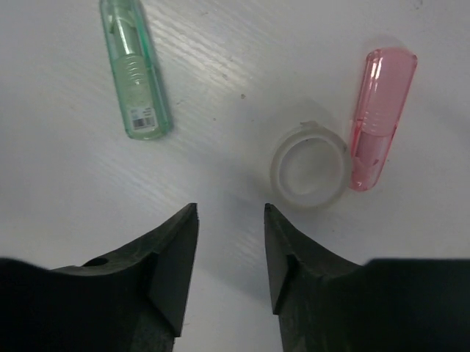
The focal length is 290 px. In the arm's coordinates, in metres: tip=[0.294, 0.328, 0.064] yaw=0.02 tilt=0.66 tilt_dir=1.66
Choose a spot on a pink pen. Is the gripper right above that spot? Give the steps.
Pink pen: pixel (391, 66)
Spot straight below the gripper: (237, 187)
Offset right in the picture ≈ 0.088 m
Offset up in the picture ≈ 0.075 m
Picture right, in the arm's axes = (cos(yaw), sin(yaw)) = (cos(0.02), sin(0.02)) = (1.000, 0.020)
Picture up, in the arm's axes = (-sin(yaw), cos(yaw)) = (-0.020, 1.000)
Move = offset right * picture right + offset up * picture up = 0.088 * (1.000, 0.020) + 0.075 * (-0.020, 1.000) = (0.086, 0.077) m
Target = tip + move = (0.294, 0.328) + (0.086, 0.077) = (0.380, 0.405) m
Length of the move = sqrt(0.086^2 + 0.077^2) = 0.115 m
Lined up (within 0.02 m)? 0.115 >= 0.02, so no
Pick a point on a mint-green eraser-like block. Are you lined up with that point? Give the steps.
Mint-green eraser-like block: pixel (133, 59)
Spot straight below the gripper: (237, 187)
Offset right in the picture ≈ -0.058 m
Offset up in the picture ≈ 0.080 m
Picture right, in the arm's axes = (cos(yaw), sin(yaw)) = (cos(0.02), sin(0.02)) = (1.000, 0.020)
Picture up, in the arm's axes = (-sin(yaw), cos(yaw)) = (-0.020, 1.000)
Move = offset right * picture right + offset up * picture up = -0.058 * (1.000, 0.020) + 0.080 * (-0.020, 1.000) = (-0.060, 0.079) m
Target = tip + move = (0.294, 0.328) + (-0.060, 0.079) = (0.234, 0.407) m
Length of the move = sqrt((-0.060)^2 + 0.079^2) = 0.099 m
Lined up (within 0.02 m)? 0.099 >= 0.02, so no
